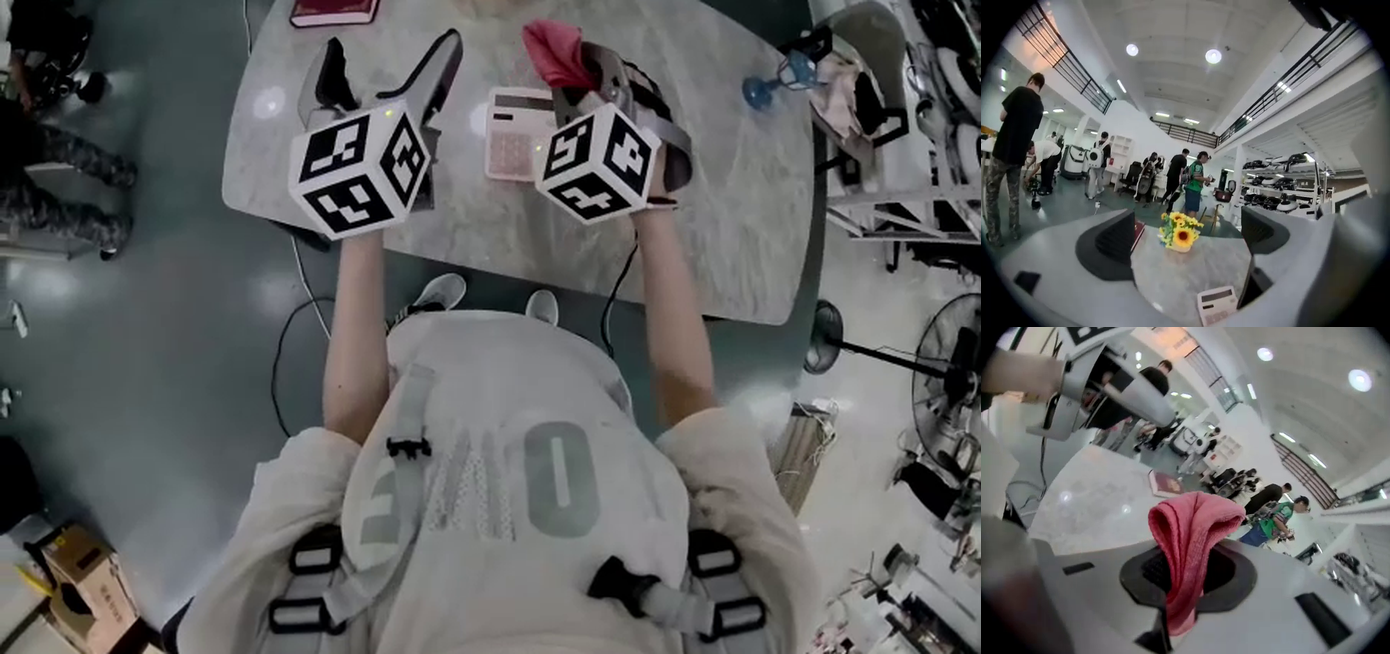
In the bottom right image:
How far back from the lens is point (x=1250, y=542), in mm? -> 1359 mm
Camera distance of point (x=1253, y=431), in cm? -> 278.8 cm
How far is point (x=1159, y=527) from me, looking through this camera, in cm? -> 8.2 cm
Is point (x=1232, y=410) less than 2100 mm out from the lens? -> no
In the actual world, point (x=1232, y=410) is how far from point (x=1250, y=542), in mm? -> 4480 mm
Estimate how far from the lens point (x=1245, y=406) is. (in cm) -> 290.4 cm
